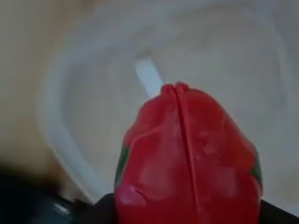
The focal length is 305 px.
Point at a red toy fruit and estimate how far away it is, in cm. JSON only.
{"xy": [185, 202], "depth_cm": 7.6}
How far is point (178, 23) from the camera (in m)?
0.168
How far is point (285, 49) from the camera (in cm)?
17.1
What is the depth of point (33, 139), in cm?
24.6
